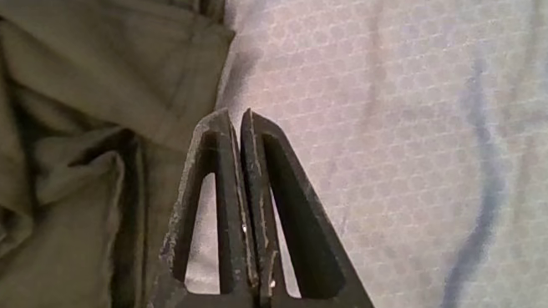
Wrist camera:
### In three-dimensional space, how far apart are the slate-blue sheet at 447,42 and point 427,185?
About 6.6 cm

### Estimate depth: the slate-blue sheet at 447,42.
About 25.7 cm

### Point 279,49 — depth?
About 25.7 cm

### What is the distance between the camera and point 12,290?
About 25.7 cm

### Tell me the distance between the camera and point 485,258.
About 26.3 cm

### What distance separates point 78,1 from the camera?
About 23.7 cm

